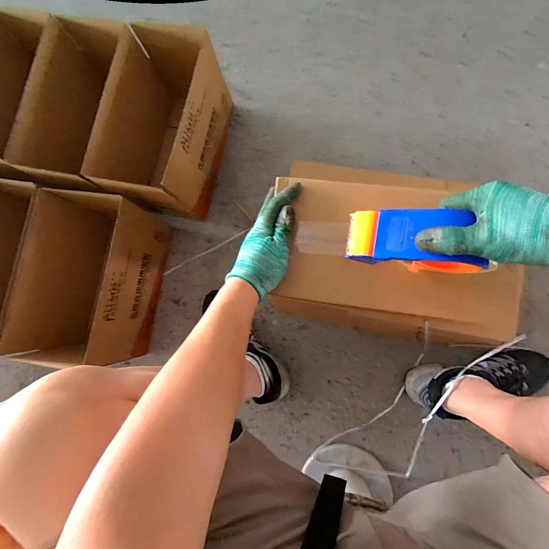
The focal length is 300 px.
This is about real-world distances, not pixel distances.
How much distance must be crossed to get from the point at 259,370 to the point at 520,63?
0.965m

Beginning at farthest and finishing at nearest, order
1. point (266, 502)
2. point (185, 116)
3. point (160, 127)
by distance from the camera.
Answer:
point (160, 127) > point (185, 116) > point (266, 502)

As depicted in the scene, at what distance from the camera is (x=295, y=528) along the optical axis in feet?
1.148

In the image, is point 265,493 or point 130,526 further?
point 265,493

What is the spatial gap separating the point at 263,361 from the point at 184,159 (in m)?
0.452

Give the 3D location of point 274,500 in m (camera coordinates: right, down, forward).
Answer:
(0.001, 0.280, 0.373)

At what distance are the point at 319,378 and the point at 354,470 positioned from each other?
8.07 inches

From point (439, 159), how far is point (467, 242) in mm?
566

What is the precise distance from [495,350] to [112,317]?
0.780 m

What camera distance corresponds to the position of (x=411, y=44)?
30.21 inches

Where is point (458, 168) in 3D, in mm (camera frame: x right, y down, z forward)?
(444, -257, 719)

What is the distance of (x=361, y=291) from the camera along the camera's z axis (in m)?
0.451

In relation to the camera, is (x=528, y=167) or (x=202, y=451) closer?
(x=202, y=451)

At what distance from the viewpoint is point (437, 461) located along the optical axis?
655 mm

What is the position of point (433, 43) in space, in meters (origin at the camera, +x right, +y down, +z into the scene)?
(0.403, -0.584, 0.752)

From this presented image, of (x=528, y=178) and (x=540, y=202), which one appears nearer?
(x=540, y=202)

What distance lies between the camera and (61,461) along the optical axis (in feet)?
0.888

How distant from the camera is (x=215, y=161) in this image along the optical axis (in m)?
0.762

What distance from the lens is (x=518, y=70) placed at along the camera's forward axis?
0.731 metres

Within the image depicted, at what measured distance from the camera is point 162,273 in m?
0.773

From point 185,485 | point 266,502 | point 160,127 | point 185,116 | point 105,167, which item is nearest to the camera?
point 185,485

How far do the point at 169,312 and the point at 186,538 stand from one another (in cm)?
57.5

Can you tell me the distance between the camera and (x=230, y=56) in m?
0.826
